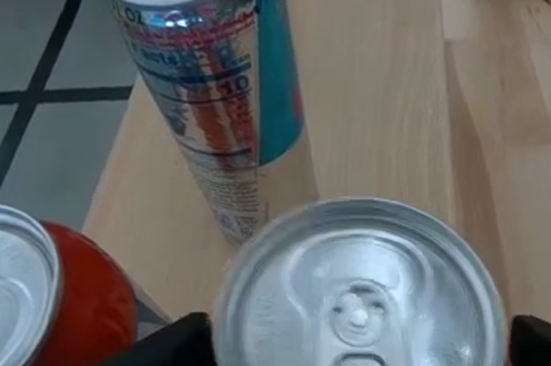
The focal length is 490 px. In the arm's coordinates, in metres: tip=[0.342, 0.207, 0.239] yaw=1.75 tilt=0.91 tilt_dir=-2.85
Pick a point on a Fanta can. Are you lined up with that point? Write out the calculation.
Fanta can: at (358, 356)
Spot straight below the gripper: (374, 341)
Error right in the image ≈ -0.003 m
Error up in the image ≈ -0.009 m
Image right, in the arm's axes = (cos(yaw), sin(yaw)) = (cos(1.75), sin(1.75)) = (-0.178, 0.984)
Image up, in the arm's axes = (-sin(yaw), cos(yaw)) = (-0.984, -0.178)
Move = error right × image right + error up × image up = -0.003 × (-0.178, 0.984) + (-0.009) × (-0.984, -0.178) = (0.009, -0.001) m
Target = tip + move = (0.342, 0.207) + (0.009, -0.001) = (0.351, 0.206) m
Length of the move = √(0.009² + (-0.001)²) = 0.009 m
Lined up (within 0.02 m)? 0.009 < 0.02, so yes
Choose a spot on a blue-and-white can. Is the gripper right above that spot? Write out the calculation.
Blue-and-white can: at (206, 72)
Spot straight below the gripper: (374, 341)
Error right in the image ≈ -0.045 m
Error up in the image ≈ 0.082 m
Image right, in the arm's axes = (cos(yaw), sin(yaw)) = (cos(1.75), sin(1.75)) = (-0.178, 0.984)
Image up, in the arm's axes = (-sin(yaw), cos(yaw)) = (-0.984, -0.178)
Move = error right × image right + error up × image up = -0.045 × (-0.178, 0.984) + 0.082 × (-0.984, -0.178) = (-0.073, -0.059) m
Target = tip + move = (0.342, 0.207) + (-0.073, -0.059) = (0.269, 0.148) m
Length of the move = √((-0.073)² + (-0.059)²) = 0.094 m
Lined up (within 0.02 m)? 0.094 ≥ 0.02, so no
